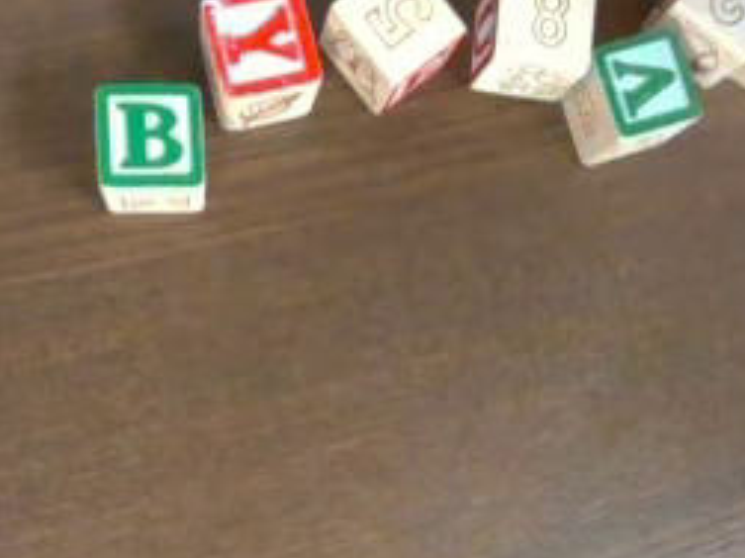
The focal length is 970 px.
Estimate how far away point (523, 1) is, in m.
0.291
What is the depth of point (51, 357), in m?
0.296
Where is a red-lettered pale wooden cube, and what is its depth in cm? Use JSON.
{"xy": [256, 28], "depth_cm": 27.8}
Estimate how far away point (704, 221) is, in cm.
33.2
